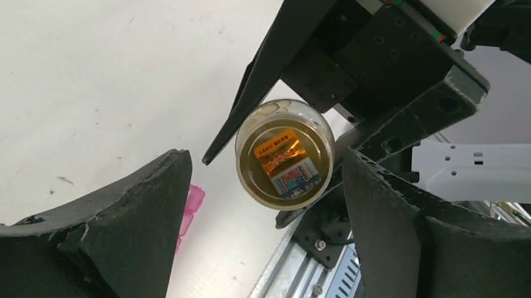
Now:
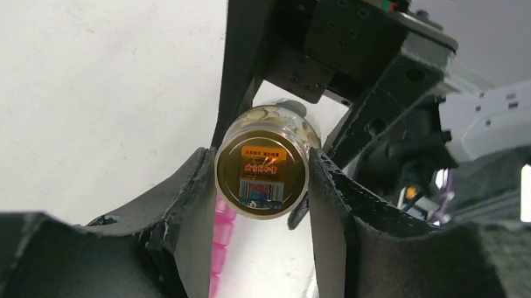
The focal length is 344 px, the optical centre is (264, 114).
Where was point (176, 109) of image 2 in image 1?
[160, 89]
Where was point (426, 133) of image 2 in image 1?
[396, 170]
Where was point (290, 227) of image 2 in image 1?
[279, 226]
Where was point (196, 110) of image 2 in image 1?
[180, 95]
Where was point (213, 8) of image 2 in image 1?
[218, 1]
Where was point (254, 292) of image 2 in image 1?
[197, 288]
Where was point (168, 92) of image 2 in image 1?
[156, 70]
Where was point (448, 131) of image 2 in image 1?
[417, 173]
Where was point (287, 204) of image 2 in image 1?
[302, 197]
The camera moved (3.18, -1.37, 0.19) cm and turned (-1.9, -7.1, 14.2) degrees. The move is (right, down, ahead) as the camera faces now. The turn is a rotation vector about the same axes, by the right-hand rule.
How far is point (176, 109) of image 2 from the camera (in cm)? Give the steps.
Same point in image 1: (160, 89)
Lens distortion: small
Corrected for the turn = (160, 89) rotated by (1.9, 7.1, -14.2) degrees = (200, 99)
Disparity in x = 200 - 176 = 24 px
Pixels from centre = 200 - 264 = -64 px
Depth = (focal length * move right - pixels from centre * move ahead) / disparity = (344 * 3.18 - (-64) * 0.19) / 24 = (1093.92 - (-12.16)) / 24 = 1106.08 / 24 = 46.1 cm
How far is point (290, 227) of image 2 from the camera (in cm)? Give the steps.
Same point in image 1: (279, 226)
Lens distortion: small
Corrected for the turn = (279, 226) rotated by (1.9, 7.1, -14.2) degrees = (347, 203)
Disparity in x = 347 - 290 = 57 px
Pixels from centre = 347 - 264 = 83 px
Depth = (focal length * move right - pixels from centre * move ahead) / disparity = (344 * 3.18 - 83 * 0.19) / 57 = (1093.92 - 15.77) / 57 = 1078.15 / 57 = 18.9 cm
